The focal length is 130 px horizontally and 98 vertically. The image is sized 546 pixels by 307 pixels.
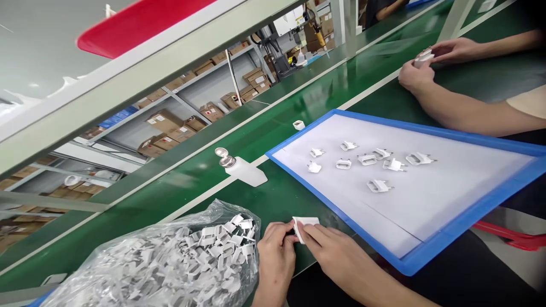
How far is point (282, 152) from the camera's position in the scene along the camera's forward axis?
0.49 m

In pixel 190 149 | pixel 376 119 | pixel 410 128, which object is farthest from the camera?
pixel 190 149

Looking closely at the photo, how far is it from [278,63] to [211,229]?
1.62 m

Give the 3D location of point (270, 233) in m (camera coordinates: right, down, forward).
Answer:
(0.000, 0.215, 0.266)

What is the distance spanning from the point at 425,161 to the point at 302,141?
303mm

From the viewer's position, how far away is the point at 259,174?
1.454ft

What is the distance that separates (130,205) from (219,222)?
649 millimetres

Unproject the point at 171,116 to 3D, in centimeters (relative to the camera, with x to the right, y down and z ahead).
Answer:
(-201.6, -95.6, 270.1)

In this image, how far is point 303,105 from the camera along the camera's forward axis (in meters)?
1.61

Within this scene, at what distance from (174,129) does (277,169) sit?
325.6cm

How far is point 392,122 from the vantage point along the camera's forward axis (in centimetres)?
39.1

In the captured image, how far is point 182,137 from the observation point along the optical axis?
291.2 cm

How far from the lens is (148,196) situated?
0.71 meters

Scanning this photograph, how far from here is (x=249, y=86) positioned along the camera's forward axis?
9.902 feet

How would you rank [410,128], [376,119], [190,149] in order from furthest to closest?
1. [190,149]
2. [376,119]
3. [410,128]

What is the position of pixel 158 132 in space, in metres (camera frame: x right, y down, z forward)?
(-2.515, -0.606, 2.987)

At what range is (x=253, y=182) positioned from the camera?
0.43 m

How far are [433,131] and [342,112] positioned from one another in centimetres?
25.4

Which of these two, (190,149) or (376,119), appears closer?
(376,119)

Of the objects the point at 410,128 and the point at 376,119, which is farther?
the point at 376,119

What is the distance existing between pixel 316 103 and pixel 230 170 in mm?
1627

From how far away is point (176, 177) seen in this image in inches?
30.26
